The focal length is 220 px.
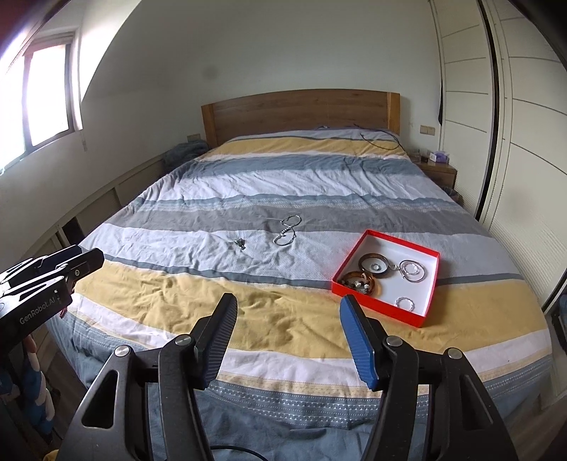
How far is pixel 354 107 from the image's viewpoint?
158.8cm

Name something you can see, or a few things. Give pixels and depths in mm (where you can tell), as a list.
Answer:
- silver bracelet (289, 231)
- red box (376, 304): 379 mm

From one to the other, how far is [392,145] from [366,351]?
1680mm

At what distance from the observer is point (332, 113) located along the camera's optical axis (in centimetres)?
165.4

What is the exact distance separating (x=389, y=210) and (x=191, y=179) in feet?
3.595

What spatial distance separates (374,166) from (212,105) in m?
1.631

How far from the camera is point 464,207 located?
4.483 feet

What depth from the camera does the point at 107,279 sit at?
0.497 metres

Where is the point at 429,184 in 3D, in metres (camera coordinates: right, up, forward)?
(0.693, 0.279, 0.886)

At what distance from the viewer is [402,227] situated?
59.1 cm

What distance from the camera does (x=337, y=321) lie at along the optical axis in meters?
0.380

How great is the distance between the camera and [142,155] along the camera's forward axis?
1.605m

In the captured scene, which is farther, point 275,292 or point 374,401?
point 275,292

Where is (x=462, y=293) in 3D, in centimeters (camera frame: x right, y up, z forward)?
(39.3, -11.6, 36.9)

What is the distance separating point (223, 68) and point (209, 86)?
228 mm

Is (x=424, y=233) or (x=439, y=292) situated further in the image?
(x=424, y=233)

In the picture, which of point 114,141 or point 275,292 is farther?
point 114,141

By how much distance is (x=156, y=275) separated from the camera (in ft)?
1.697
